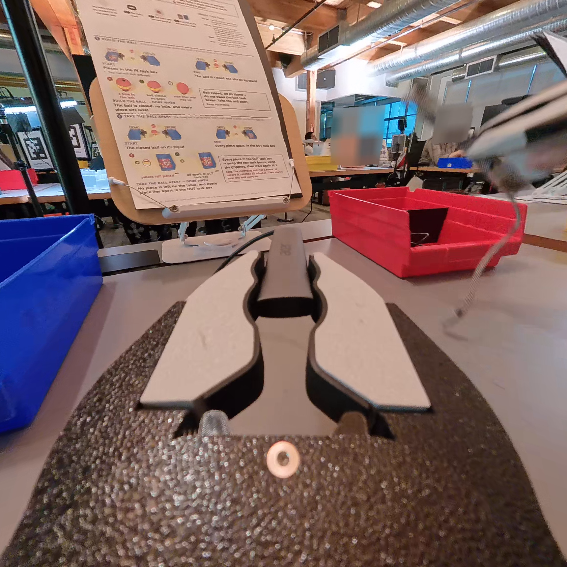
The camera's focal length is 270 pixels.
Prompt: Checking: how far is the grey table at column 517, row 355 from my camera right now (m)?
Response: 0.251 m

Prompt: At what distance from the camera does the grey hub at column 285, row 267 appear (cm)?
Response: 11.8 cm

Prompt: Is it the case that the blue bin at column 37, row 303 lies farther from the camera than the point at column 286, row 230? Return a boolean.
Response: true

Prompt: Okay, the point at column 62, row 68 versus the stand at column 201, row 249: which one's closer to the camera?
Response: the stand at column 201, row 249

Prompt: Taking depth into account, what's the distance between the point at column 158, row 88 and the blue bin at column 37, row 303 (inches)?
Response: 15.1 in

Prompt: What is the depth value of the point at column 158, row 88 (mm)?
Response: 415 mm

